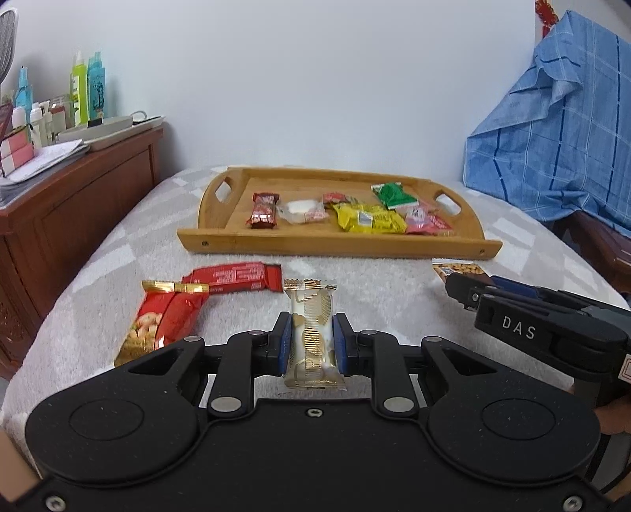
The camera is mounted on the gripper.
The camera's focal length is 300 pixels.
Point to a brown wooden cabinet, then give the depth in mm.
<71, 205>, 305 mm
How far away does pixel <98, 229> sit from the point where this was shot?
382 mm
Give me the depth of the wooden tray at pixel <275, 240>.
302 mm
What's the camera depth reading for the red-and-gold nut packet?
188 mm
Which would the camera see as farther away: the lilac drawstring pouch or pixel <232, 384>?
I can't spot any lilac drawstring pouch.
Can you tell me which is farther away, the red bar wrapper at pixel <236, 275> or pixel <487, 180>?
pixel <487, 180>
